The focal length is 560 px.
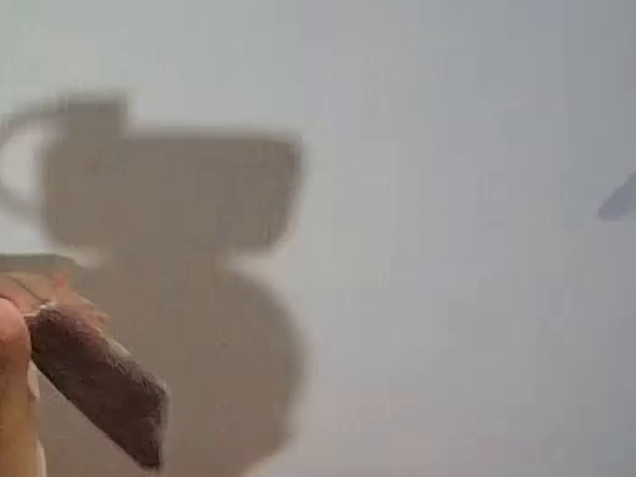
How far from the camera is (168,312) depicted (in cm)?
31.1

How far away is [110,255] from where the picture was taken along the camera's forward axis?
0.269m

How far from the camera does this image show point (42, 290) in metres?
0.169

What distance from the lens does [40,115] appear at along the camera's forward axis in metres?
0.211

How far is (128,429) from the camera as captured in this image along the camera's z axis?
19.6 cm

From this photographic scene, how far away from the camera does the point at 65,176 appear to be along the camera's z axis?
0.755 ft

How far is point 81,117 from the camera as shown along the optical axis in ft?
0.713

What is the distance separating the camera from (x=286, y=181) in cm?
26.3
